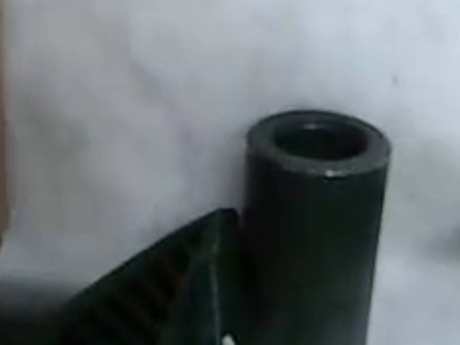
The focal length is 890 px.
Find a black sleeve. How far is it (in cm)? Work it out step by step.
Location: (312, 252)
Endpoints: (238, 246), (376, 263)
Apparent size = √((376 - 238)² + (263 - 246)²) = 139 px
Real size ≈ 1.8 cm
Distance = focal length × real size / apparent size = 890 × 1.8 / 139 = 11.5 cm
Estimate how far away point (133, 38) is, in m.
0.120
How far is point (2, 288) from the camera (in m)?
0.137
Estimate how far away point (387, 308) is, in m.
0.135
